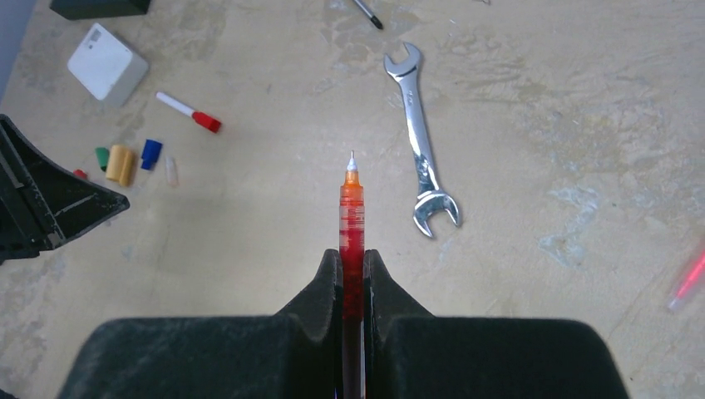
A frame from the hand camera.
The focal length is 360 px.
Say the depth of the point at (292, 81). No need to be exact. Spell it out. thirty-six centimetres
If I'm looking through this camera, how far away is the point at (529, 181)? No need to be exact. Spell it out. twenty-seven centimetres
Check: the point at (680, 346) nearer than 40 centimetres to camera? Return a boolean. true
Which has more distance from the camera: the point at (31, 211) or the point at (204, 163)? the point at (204, 163)
Camera distance of the point at (653, 296)? No need to be exact. Spell it out. twenty-three centimetres
what is distance between the point at (292, 81) and the point at (653, 296)
No need to be exact. Spell it out. thirty-four centimetres
What depth would a depth sensor at the camera report for the point at (177, 41)? No need to be exact. Spell it out. forty-three centimetres
